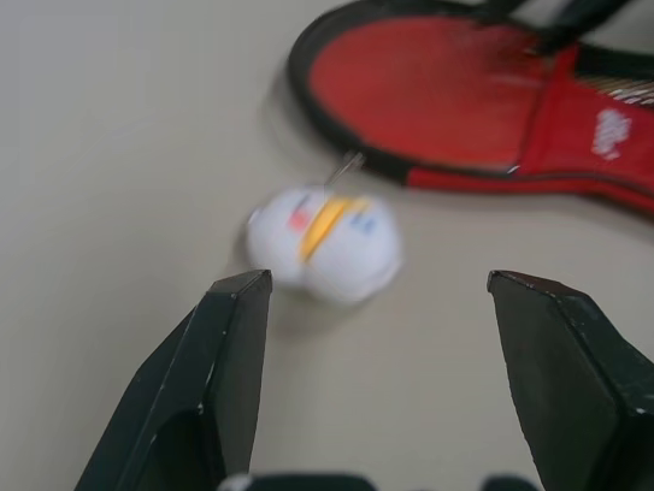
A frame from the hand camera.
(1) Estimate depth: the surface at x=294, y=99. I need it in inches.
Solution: 11.1
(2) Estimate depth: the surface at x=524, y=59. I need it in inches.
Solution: 11.1
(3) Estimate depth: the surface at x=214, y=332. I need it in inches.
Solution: 2.7
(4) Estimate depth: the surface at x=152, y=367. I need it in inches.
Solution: 2.6
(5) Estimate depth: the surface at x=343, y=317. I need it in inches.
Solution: 8.1
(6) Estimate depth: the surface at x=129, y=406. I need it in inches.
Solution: 2.4
